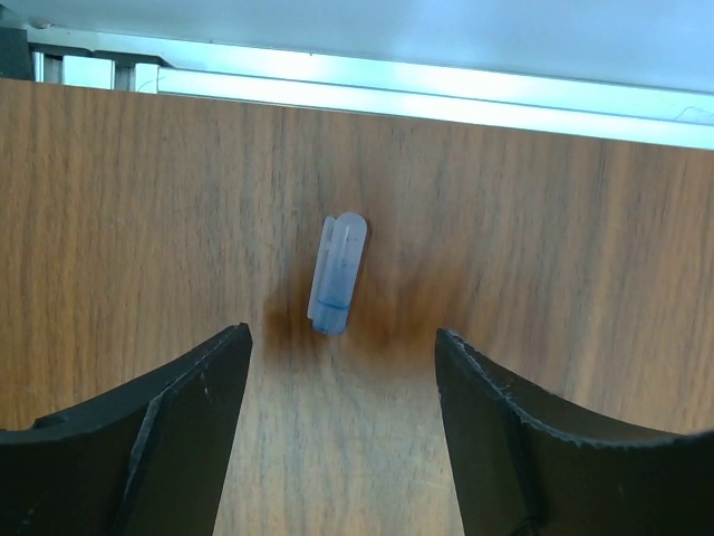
Is the translucent blue pen cap @ x=343, y=239 inside 2 cm of the manipulator's finger tips? Yes or no?
No

